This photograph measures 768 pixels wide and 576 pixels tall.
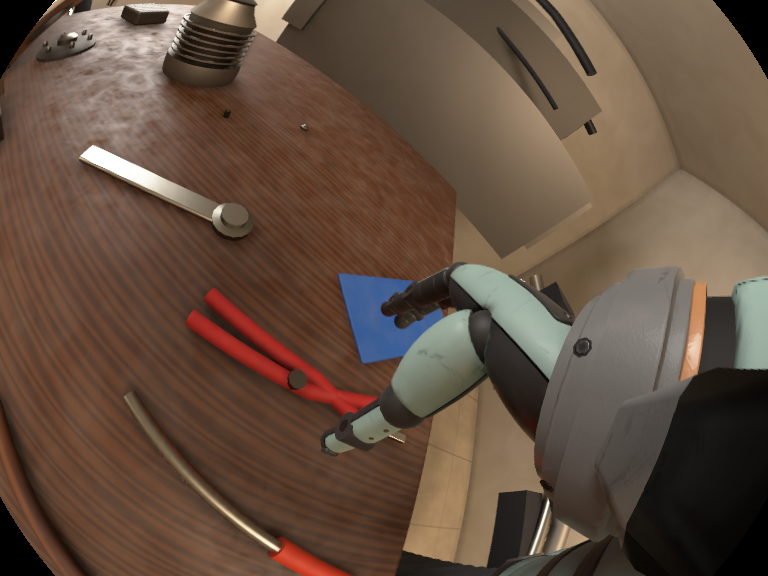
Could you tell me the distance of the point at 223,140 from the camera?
1.076 feet

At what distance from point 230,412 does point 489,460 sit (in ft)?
5.663

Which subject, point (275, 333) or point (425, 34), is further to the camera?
point (425, 34)

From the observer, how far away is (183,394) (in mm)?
171

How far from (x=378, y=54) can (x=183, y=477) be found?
4.282 ft

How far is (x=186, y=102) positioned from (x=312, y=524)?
652 mm

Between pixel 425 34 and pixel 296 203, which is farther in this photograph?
pixel 425 34

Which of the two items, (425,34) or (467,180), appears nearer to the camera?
(425,34)

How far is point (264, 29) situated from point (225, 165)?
94.74 inches

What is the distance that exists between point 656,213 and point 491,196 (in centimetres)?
169.6

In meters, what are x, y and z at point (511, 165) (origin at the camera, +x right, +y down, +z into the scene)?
(0.556, -0.534, 0.971)

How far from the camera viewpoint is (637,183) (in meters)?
1.378

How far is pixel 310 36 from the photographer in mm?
759

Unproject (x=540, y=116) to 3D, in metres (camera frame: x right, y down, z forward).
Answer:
(0.645, -0.707, 0.789)

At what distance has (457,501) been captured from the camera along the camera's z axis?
1.189 m

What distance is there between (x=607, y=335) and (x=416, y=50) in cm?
120.3

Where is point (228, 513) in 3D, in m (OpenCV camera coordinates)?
(-0.124, 0.181, 0.129)

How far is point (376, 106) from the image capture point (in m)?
0.952

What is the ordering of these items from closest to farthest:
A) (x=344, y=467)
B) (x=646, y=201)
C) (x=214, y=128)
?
(x=344, y=467) → (x=214, y=128) → (x=646, y=201)

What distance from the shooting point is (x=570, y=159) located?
0.856m

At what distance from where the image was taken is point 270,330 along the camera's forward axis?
262mm

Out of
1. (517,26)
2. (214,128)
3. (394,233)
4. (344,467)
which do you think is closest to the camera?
(344,467)

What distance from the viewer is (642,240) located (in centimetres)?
128.2
